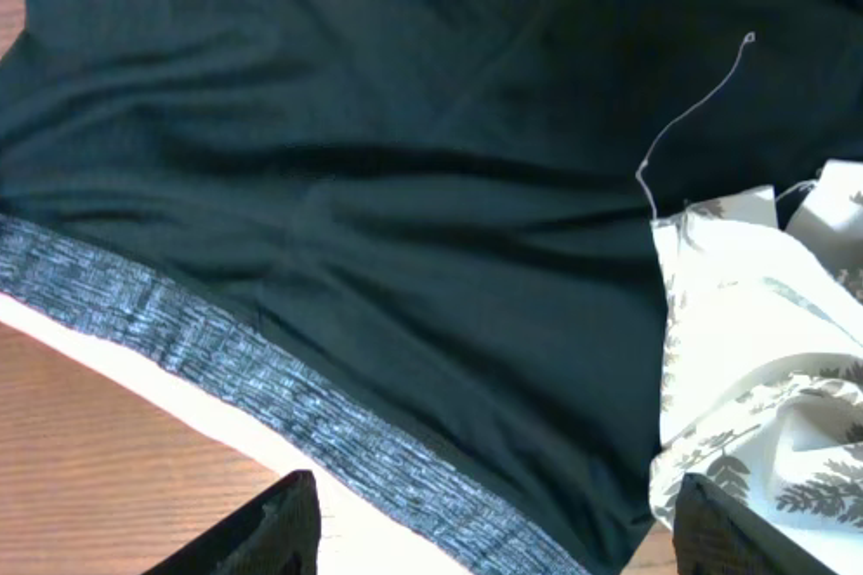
- L/R of the black cloth near (356, 158) w.r.t. gripper: left
- up/down move to align with the black cloth near (356, 158) (tool frame): up 29 mm
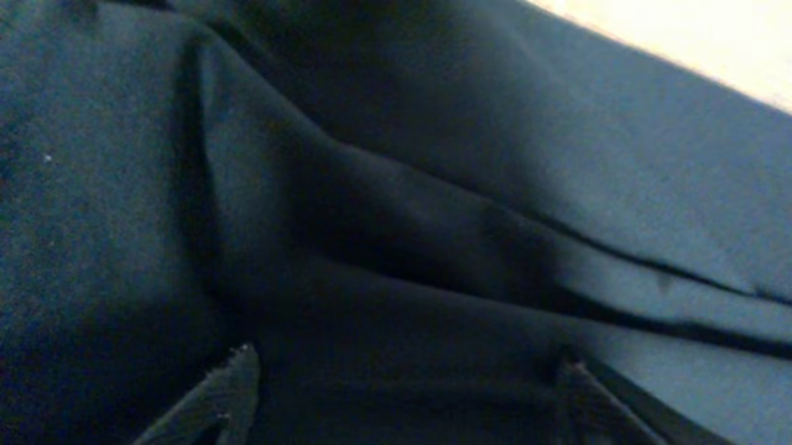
- up/down move to align with the black cloth near (411, 190) (tool frame): up 30 mm
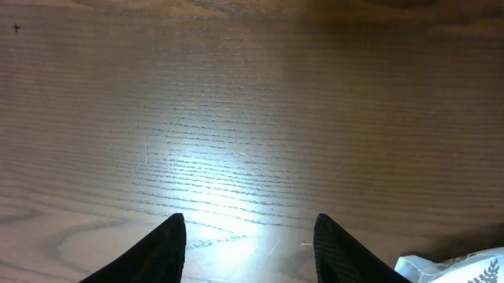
- up/down move to align with the leaf-print cloth near (473, 268) (tool frame): down 107 mm
